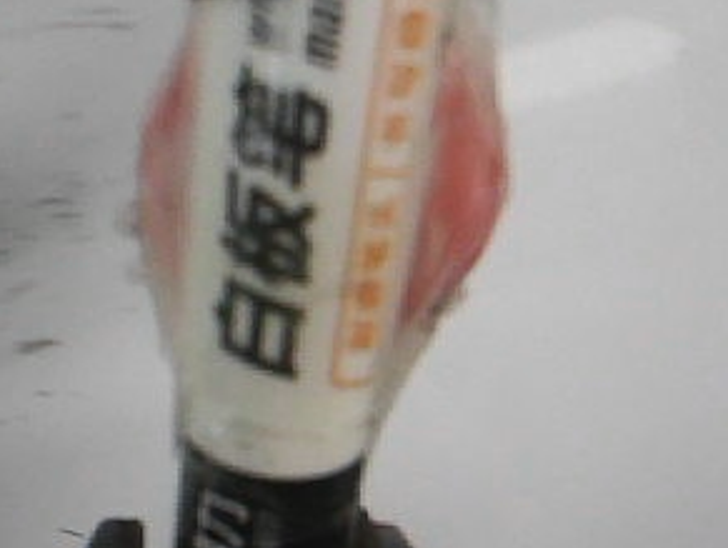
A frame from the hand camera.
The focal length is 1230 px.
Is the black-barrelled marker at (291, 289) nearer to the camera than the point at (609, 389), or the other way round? black-barrelled marker at (291, 289)
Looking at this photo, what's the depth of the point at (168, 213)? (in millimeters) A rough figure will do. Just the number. 89
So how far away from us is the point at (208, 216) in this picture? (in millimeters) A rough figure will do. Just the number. 83
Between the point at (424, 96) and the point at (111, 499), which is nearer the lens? point at (424, 96)
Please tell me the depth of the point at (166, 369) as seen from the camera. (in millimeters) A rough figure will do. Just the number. 220
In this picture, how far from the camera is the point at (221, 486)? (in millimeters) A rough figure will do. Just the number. 91
